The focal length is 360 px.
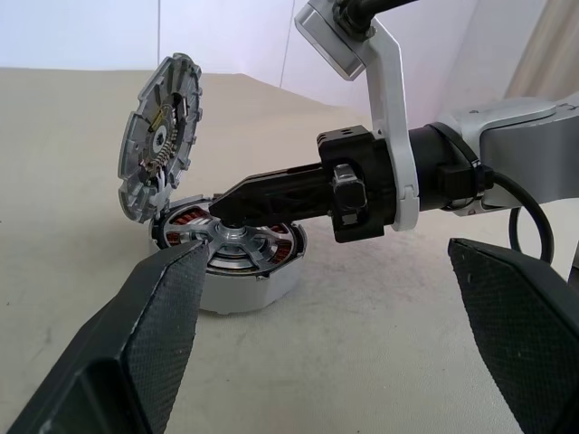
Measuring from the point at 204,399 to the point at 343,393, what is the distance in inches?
2.58

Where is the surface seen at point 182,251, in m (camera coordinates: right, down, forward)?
(-0.026, 0.008, 0.086)

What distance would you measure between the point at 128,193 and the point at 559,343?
0.159 meters

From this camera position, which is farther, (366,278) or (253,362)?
(366,278)

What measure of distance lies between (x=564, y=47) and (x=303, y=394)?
136.2 cm

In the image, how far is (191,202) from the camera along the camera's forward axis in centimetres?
23.1

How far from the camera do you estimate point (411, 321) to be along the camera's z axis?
8.88 inches

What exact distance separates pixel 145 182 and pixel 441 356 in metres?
0.188

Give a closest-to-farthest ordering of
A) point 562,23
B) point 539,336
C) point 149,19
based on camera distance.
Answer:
point 539,336 → point 149,19 → point 562,23

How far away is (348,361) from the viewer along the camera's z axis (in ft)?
0.622

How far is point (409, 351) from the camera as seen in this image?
0.204 metres

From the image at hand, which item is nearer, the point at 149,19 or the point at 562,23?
the point at 149,19

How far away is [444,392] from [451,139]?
5.12 inches

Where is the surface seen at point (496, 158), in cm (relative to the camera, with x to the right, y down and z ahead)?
(10.6, -3.1, 18.3)

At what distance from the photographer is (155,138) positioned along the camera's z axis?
16.9 centimetres

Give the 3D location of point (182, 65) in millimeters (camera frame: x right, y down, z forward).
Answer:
(-49, -70, 164)

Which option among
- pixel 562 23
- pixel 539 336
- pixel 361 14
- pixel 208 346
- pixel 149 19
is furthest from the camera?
pixel 562 23

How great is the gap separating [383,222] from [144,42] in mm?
656

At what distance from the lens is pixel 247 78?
85.2 centimetres

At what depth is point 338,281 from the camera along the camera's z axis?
0.805 ft

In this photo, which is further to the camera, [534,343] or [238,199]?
[238,199]

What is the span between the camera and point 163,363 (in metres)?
0.070

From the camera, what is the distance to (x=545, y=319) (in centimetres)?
6.4
